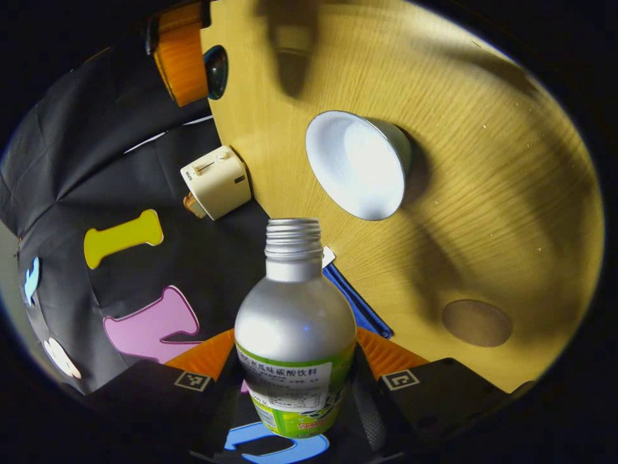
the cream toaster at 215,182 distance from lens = 18.3 in
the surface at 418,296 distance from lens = 9.0 in
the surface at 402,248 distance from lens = 8.3 in
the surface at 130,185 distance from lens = 20.6 in
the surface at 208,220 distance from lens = 20.9 in
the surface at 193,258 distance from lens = 17.9 in
